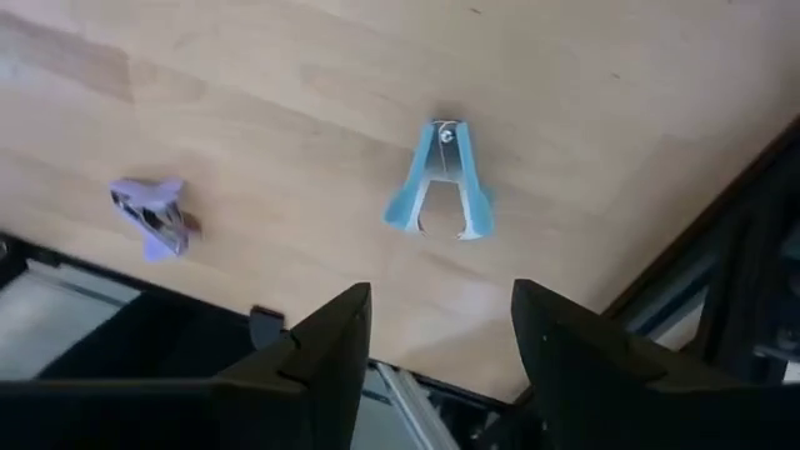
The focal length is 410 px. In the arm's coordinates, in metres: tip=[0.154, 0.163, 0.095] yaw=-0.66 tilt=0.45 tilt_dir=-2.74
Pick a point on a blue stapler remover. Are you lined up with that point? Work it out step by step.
Blue stapler remover: pixel (469, 170)
Spot straight below the gripper: (477, 121)
Offset right in the image ≈ 0.000 m
Offset up in the image ≈ -0.014 m
Image right, in the arm's axes = (cos(yaw), sin(yaw)) = (cos(-0.66), sin(-0.66)) = (0.790, -0.613)
Image up, in the arm's axes = (-sin(yaw), cos(yaw)) = (0.613, 0.790)
Move = offset right * image right + offset up * image up = 0.000 * (0.790, -0.613) + (-0.014) * (0.613, 0.790) = (-0.009, -0.011) m
Target = tip + move = (0.154, 0.163) + (-0.009, -0.011) = (0.145, 0.152) m
Length of the move = sqrt((-0.009)^2 + (-0.011)^2) = 0.014 m
Lined up (within 0.02 m)? 0.014 < 0.02, so yes
